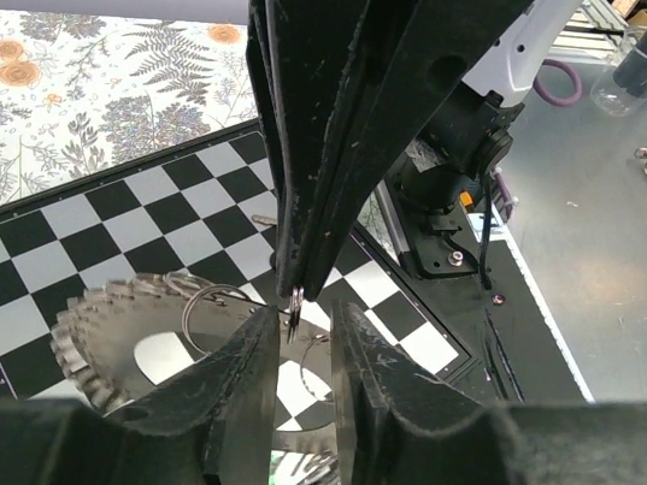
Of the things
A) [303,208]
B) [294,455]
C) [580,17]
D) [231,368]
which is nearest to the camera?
[231,368]

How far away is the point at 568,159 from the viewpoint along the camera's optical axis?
0.64m

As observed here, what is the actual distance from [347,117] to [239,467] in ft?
0.23

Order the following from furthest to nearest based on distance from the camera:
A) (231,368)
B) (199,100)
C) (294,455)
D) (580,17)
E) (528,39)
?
(580,17), (199,100), (528,39), (294,455), (231,368)

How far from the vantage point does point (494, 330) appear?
462 mm

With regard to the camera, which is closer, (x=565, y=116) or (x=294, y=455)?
(x=294, y=455)

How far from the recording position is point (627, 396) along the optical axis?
45.5 cm

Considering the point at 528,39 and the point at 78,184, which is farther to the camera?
the point at 78,184

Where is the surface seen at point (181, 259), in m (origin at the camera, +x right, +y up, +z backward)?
(-0.114, -0.014, -0.412)

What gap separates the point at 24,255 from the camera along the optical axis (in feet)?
1.26

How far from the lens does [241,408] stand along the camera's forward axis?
7.6 cm

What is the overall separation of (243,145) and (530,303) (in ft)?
1.02

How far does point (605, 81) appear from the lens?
757 millimetres

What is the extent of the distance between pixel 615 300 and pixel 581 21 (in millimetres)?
588

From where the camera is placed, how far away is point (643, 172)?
66.2 centimetres

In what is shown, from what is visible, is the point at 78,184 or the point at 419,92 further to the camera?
the point at 78,184

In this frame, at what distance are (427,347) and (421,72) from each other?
13.49 inches

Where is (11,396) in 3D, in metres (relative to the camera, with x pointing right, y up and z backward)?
(-0.200, -0.099, -0.323)

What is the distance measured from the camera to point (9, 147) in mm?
463

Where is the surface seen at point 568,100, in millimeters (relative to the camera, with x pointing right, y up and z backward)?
(336, 195, -718)

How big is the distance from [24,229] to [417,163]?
0.34 meters

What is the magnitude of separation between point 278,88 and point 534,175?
0.57 meters

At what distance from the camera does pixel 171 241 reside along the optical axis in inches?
16.48
